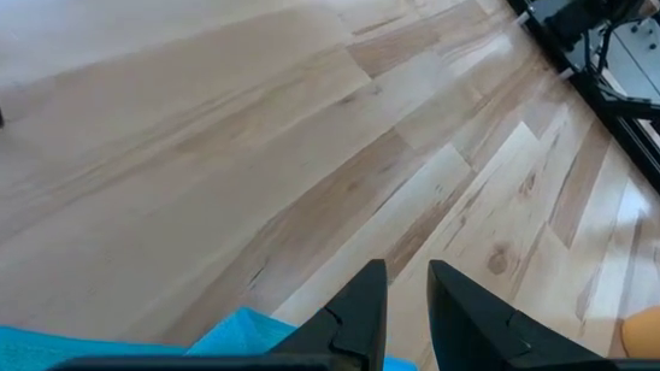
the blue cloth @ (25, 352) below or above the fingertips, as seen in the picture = below
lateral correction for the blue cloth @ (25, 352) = left
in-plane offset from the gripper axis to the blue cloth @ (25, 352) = left 16.0 cm and down 5.7 cm
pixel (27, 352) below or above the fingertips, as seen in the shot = below
